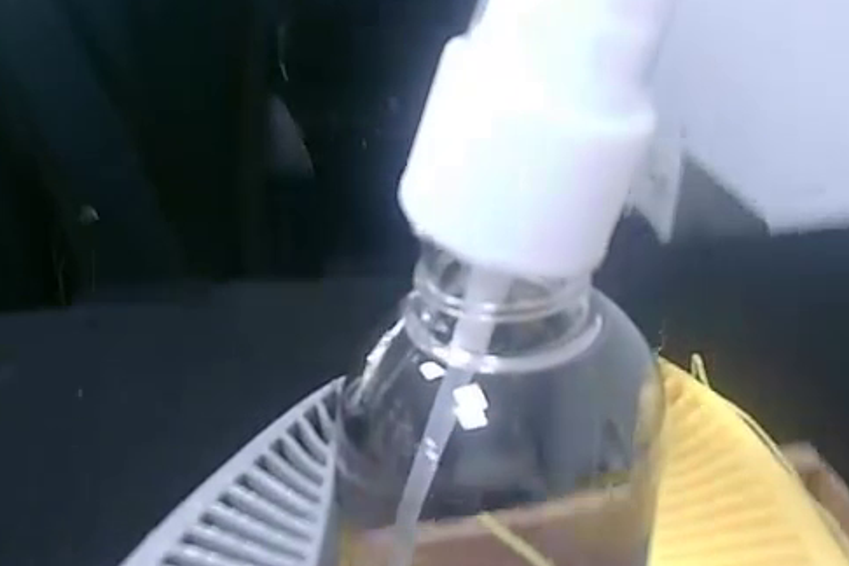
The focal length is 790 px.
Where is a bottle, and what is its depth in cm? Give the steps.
Position in the image: (551, 449)
Edge pixels: (338, 457), (657, 457)
Span in pixels = 657 - 338 = 319 px
Real span ~ 4.0 cm
Depth = focal length * real span / span in pixels = 790 * 4.0 / 319 = 9.9 cm
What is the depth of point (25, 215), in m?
0.559
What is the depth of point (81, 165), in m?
0.564
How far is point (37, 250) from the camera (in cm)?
57.4
